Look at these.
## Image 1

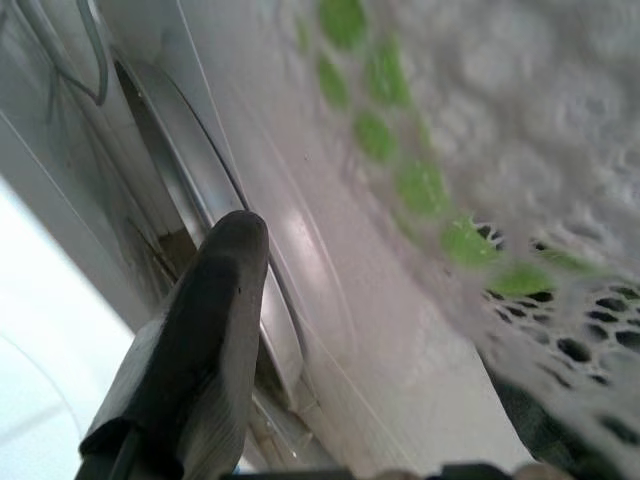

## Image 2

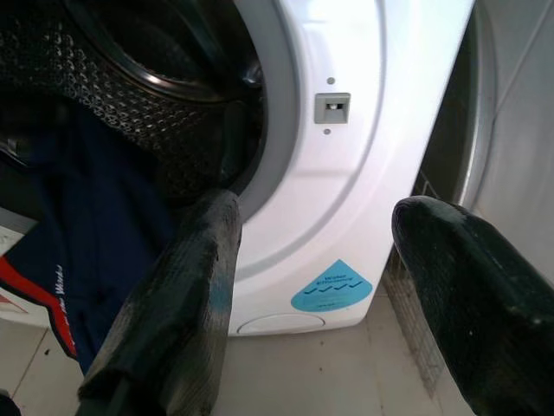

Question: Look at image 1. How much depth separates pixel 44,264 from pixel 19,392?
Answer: Along the optical axis, pixel 19,392 is offset behind pixel 44,264 by 3.8 centimeters.

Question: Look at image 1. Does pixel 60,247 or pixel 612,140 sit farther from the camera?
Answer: Between pixel 60,247 and pixel 612,140, the greater distance from the camera belongs to pixel 60,247.

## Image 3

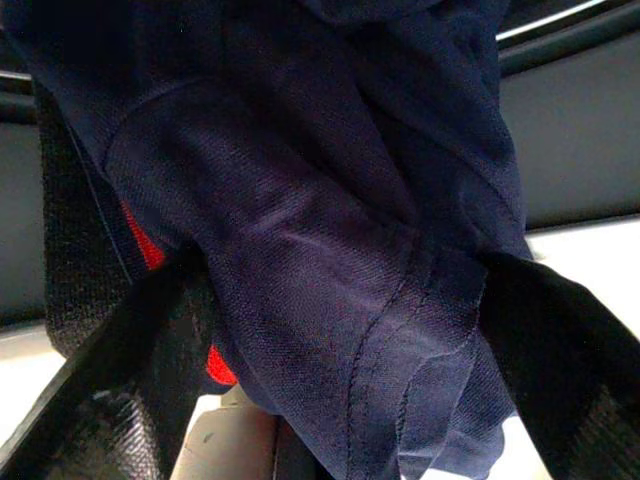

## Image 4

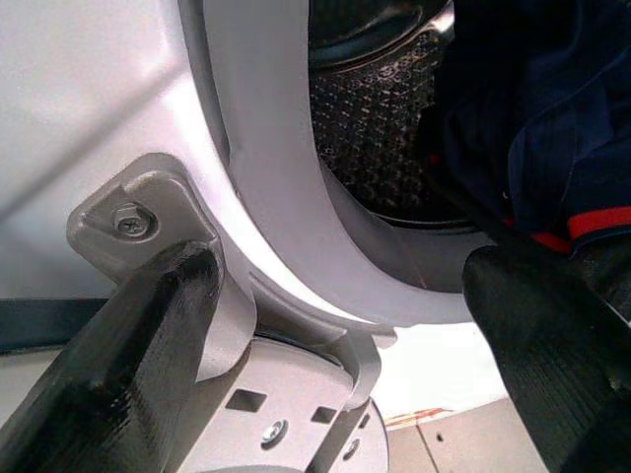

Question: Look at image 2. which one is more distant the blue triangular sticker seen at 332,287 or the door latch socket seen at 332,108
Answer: Ranking the blue triangular sticker seen at 332,287 and the door latch socket seen at 332,108 by depth, the farther comes out as the blue triangular sticker.

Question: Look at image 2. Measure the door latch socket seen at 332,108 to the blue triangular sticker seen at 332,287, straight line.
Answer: The 3D distance between the door latch socket seen at 332,108 and the blue triangular sticker seen at 332,287 comes to 25.4 centimeters.

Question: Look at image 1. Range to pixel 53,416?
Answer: Along the camera's viewing axis, pixel 53,416 is 26.4 centimeters out.

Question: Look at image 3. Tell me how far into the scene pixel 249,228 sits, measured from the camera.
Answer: From the look of it, pixel 249,228 is 8.4 centimeters from the camera.

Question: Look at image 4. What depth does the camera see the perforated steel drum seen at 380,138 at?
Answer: The image puts the perforated steel drum seen at 380,138 at a depth of 56.2 centimeters.

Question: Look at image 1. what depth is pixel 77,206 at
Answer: The z-distance from the camera to pixel 77,206 is 22.8 centimeters.

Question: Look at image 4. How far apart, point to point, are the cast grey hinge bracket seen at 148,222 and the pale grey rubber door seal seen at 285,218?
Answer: The vector from the cast grey hinge bracket seen at 148,222 to the pale grey rubber door seal seen at 285,218 has a length of 4.6 centimeters.

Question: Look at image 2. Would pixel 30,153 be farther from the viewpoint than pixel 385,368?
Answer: no

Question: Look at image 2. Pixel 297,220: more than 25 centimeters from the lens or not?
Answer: yes

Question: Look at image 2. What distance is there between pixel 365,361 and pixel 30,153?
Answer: The Euclidean distance from pixel 365,361 to pixel 30,153 measures 57.9 centimeters.

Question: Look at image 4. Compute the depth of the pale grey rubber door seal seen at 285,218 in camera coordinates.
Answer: The pale grey rubber door seal seen at 285,218 lies at roughly 14.3 centimeters from the camera.

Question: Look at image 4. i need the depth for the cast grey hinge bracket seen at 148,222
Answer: The range from the camera to the cast grey hinge bracket seen at 148,222 is 11.6 centimeters.

